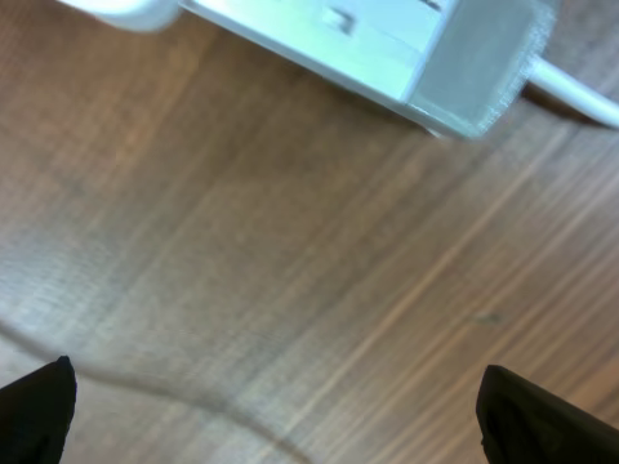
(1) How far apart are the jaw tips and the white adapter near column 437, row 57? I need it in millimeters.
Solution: Roughly 102 millimeters
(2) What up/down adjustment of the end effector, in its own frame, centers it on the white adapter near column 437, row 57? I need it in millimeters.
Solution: Up 67 millimeters
